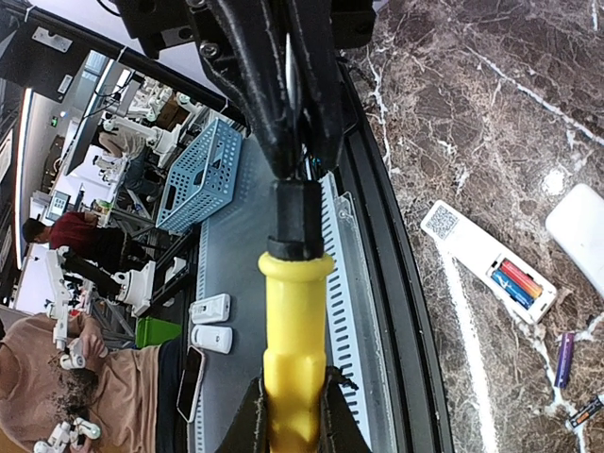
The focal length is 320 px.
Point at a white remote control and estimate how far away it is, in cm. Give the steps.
Pixel: (210, 310)
Opposite edges: (208, 297), (212, 322)
Span in the image = √((212 − 208)² + (322 − 297)²) = 25 px
Actual span ≈ 4.7 cm
Depth = focal length × actual span ÷ span in the image = 320 × 4.7 ÷ 25 = 60.2 cm
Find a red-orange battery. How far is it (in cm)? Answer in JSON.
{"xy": [508, 268], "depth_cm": 22.3}
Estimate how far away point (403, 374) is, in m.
0.285
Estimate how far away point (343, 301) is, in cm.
36.9
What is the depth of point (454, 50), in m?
0.351
